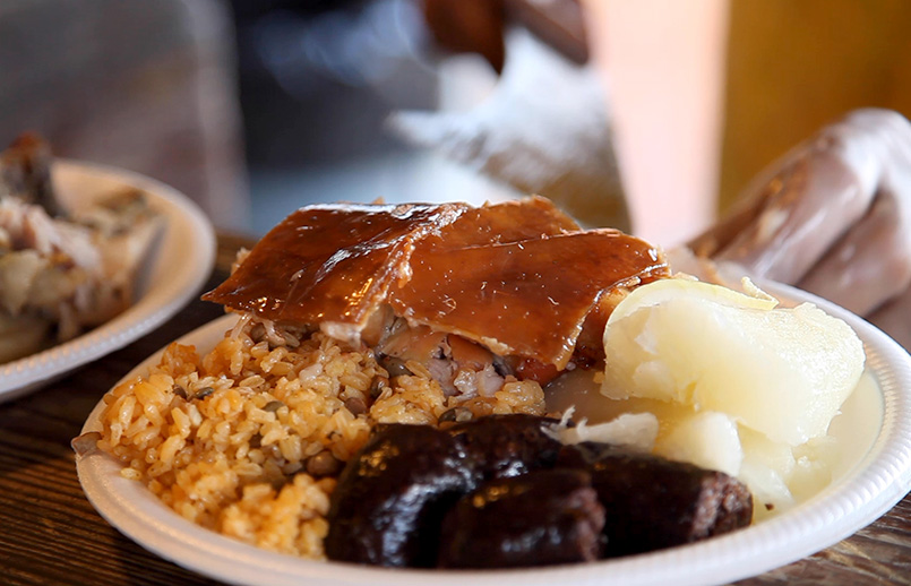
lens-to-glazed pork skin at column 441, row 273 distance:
40.4 cm
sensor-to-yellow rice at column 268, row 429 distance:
37.7 cm
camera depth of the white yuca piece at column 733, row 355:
37.1 cm
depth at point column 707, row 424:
36.1 cm
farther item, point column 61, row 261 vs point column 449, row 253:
Point column 61, row 261
